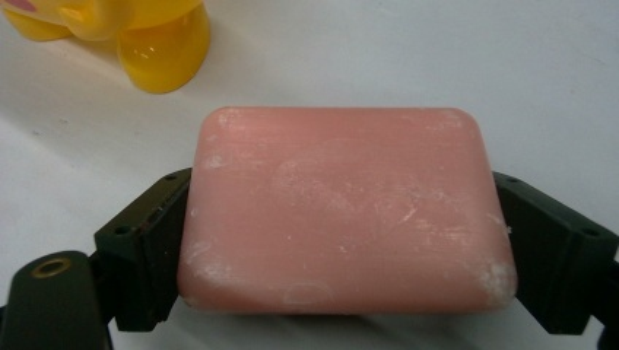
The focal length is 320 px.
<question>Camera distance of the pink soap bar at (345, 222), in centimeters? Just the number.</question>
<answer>7</answer>
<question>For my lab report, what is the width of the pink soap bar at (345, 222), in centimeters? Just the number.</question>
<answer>5</answer>
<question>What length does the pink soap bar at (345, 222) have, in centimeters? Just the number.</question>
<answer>7</answer>
